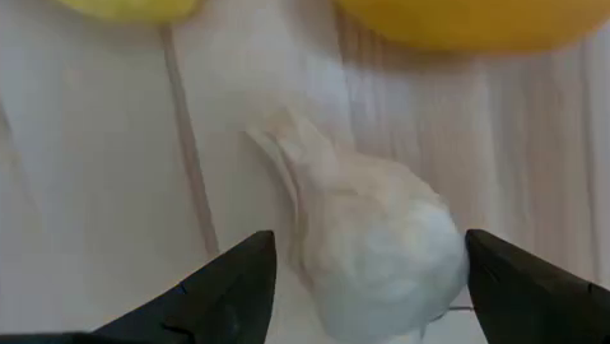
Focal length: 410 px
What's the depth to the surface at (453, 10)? about 8.1cm
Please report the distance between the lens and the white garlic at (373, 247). about 9.3cm
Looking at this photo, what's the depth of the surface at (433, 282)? about 9.4cm
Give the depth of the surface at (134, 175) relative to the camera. about 11.5cm
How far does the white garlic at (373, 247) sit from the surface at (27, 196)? about 9.2cm
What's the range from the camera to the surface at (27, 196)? about 11.3cm
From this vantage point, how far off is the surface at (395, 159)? about 12.3cm
